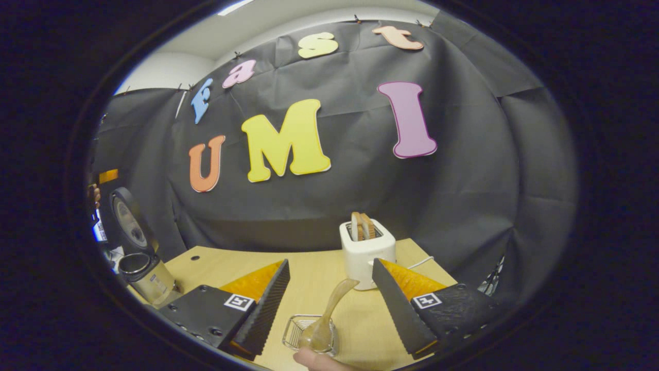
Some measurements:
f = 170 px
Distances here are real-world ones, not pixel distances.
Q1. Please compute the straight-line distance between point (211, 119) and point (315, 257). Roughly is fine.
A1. About 0.97 meters.

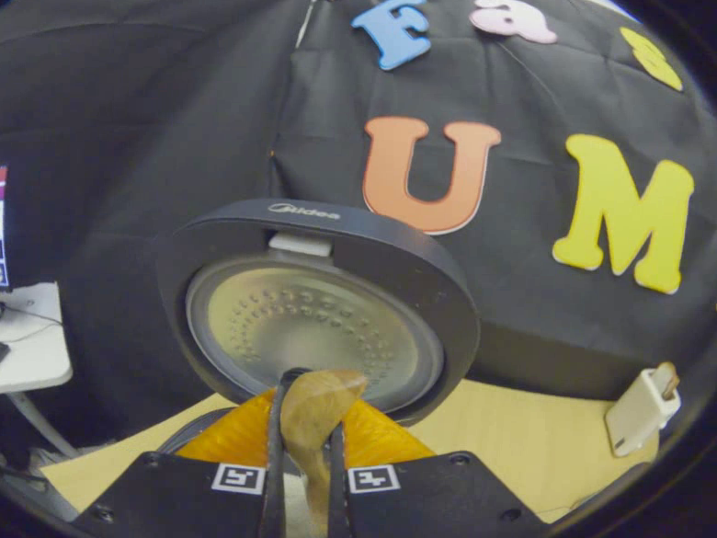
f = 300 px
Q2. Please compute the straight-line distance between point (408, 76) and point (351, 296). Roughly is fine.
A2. About 0.83 meters.

